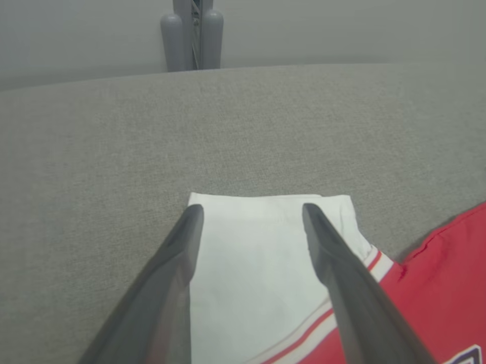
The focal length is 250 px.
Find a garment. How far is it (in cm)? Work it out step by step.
Pixel: (258, 292)
Edges: (290, 195), (291, 340)
Span in pixels = √((291 - 290)² + (340 - 195)²) = 145 px
True span ≈ 10.0 cm
Distance = focal length · true span / span in pixels = 250 · 10.0 / 145 = 17.2 cm
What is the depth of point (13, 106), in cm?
19.6
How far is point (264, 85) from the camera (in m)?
0.25
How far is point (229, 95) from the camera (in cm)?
23.9
